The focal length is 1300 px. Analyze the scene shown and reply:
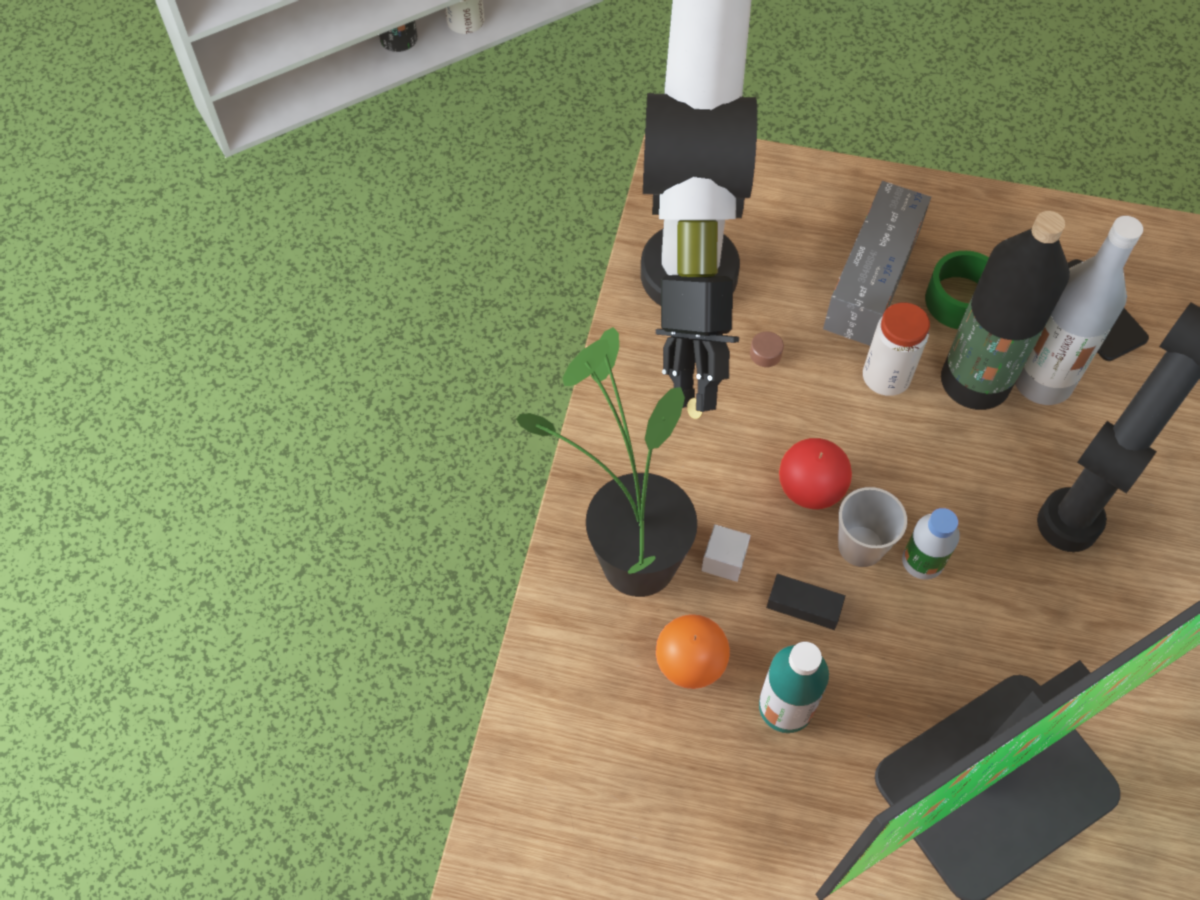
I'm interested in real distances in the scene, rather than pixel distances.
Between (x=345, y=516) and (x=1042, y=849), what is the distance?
1.351m

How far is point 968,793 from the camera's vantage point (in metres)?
1.188

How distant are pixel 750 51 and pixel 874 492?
1647 mm

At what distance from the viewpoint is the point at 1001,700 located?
56.04 inches

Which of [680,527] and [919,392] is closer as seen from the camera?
[680,527]

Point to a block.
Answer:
(725,552)

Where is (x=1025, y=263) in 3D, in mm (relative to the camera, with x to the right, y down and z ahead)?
(454, -199, 1391)

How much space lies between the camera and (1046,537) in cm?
151.8

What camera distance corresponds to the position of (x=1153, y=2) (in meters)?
2.913

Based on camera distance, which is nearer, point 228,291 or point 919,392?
point 919,392

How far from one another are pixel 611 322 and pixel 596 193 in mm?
1041

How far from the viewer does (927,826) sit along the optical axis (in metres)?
1.231

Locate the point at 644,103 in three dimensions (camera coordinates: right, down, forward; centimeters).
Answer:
(9.5, -73.7, 277.2)

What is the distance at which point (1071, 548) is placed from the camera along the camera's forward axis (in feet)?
4.943

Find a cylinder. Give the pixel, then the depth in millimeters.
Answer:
[766, 349], 1628 millimeters

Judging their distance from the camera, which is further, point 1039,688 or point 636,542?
point 636,542

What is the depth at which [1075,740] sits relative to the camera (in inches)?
55.19

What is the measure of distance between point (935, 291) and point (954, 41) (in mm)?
1438

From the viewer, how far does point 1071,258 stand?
1.724 m
